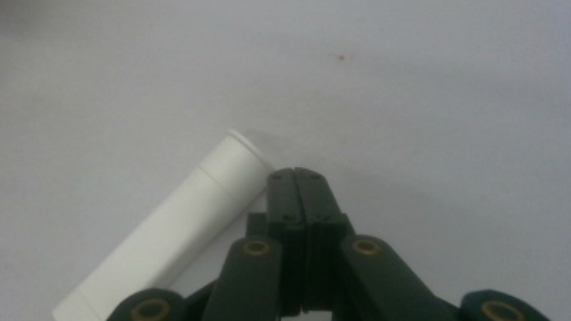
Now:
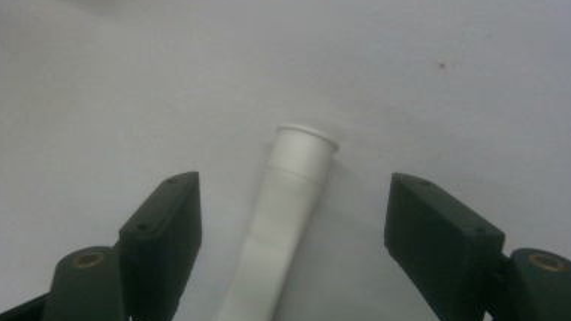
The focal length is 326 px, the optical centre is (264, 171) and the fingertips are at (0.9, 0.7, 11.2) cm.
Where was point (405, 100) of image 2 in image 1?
[310, 92]
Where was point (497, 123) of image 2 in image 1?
[396, 104]
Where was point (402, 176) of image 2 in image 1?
[300, 171]
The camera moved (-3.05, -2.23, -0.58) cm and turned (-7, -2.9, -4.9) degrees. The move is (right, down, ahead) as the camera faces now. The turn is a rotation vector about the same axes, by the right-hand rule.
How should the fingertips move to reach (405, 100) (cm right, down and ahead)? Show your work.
Same point in image 1: (310, 92)
Lens distortion: small
Corrected for the turn = (310, 92) rotated by (7, 2.9, 4.9) degrees = (338, 53)
Shift in x = 338 - 405 = -67 px
Pixels from centre = 338 - 264 = 74 px
Depth = (focal length × move right - pixels from centre × move ahead) / shift = (326 × (-3.05) - 74 × (-0.58)) / (-67) = (-994.3 - (-42.92)) / (-67) = -951.38 / (-67) = 14.2 cm
Right of the camera = (x - centre x) × depth / focal length = (405 - 264) × 14.2 / 326 = 6.1 cm
Down from the camera = (y - centre y) × depth / focal length = (100 - 171) × 14.2 / 326 = -3.1 cm
Offset = (right, down, depth) - fingertips = (6.1, -3.1, 14.2) - (0.9, 0.7, 11.2) = (5.2, -3.8, 3.0) cm
Between the fingers? no
